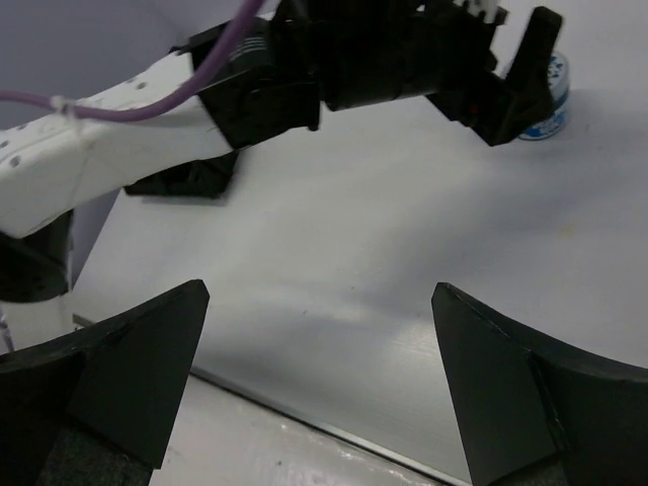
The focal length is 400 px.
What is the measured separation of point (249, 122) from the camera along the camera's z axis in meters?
0.263

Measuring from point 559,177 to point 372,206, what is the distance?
0.696ft

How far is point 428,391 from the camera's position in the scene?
391 millimetres

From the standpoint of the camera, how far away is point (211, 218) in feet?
2.156

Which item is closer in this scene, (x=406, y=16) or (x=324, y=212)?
(x=406, y=16)

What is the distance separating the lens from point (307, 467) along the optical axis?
0.415 meters

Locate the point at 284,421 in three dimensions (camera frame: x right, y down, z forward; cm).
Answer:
(-5.5, 20.6, 44.8)

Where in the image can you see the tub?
(557, 113)

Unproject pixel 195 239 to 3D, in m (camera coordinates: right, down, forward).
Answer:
(-0.226, -0.001, 0.655)

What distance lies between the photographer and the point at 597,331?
343mm

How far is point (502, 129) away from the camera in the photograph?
313mm

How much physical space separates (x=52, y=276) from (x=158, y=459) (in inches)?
10.67

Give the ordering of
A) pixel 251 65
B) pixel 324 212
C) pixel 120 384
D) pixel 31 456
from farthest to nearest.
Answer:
1. pixel 324 212
2. pixel 251 65
3. pixel 120 384
4. pixel 31 456

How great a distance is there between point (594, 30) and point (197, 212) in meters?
0.612

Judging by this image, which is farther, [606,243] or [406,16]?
[606,243]

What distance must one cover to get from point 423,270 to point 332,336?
0.428ft

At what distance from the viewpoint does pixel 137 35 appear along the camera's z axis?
891 mm

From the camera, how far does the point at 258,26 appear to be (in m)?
0.257
